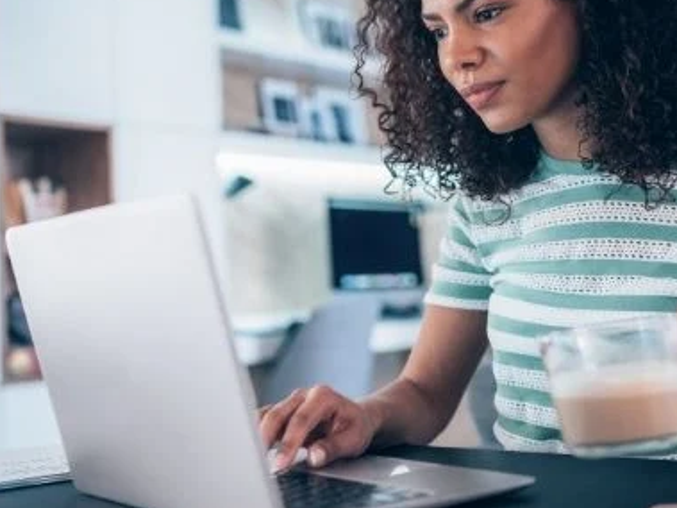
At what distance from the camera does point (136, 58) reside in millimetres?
3582

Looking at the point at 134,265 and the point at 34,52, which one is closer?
the point at 134,265

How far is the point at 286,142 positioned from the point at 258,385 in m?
1.03

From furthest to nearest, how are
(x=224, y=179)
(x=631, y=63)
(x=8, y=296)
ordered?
(x=224, y=179)
(x=8, y=296)
(x=631, y=63)

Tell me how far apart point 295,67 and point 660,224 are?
3583 millimetres

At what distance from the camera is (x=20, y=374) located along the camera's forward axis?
3.25 metres

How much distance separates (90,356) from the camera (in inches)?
34.7

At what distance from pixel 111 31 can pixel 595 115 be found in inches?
99.2

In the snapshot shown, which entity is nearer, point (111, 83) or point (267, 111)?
point (111, 83)

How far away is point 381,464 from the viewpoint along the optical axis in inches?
40.5

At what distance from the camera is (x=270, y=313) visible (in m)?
4.66

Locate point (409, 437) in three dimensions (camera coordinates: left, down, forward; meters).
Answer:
(-0.08, 0.21, 1.25)

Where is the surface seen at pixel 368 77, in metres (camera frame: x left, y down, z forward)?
(-0.14, -0.81, 4.97)

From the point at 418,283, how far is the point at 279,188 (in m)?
0.75

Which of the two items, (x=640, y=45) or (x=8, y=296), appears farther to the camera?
(x=8, y=296)

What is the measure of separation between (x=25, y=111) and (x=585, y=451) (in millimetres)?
2771

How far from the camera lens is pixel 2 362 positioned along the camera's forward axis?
10.4 feet

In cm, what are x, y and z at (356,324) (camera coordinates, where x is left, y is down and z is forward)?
(-6, 25, 386)

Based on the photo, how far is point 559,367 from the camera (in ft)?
2.56

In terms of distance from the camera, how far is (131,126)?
11.6 feet

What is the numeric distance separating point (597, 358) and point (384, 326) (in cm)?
374

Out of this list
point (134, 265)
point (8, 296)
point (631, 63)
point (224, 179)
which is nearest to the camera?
point (134, 265)

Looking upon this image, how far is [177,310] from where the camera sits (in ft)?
2.37
